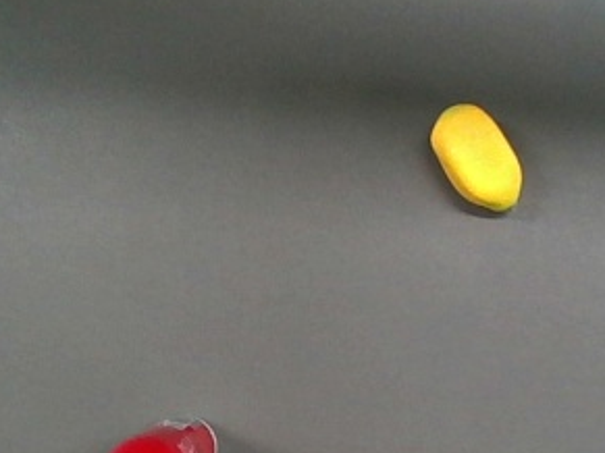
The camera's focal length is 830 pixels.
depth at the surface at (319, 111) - 64.5 cm
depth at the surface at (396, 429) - 62.5 cm
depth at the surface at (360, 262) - 63.5 cm
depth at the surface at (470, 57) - 63.8 cm
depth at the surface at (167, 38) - 66.2 cm
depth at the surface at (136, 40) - 66.5 cm
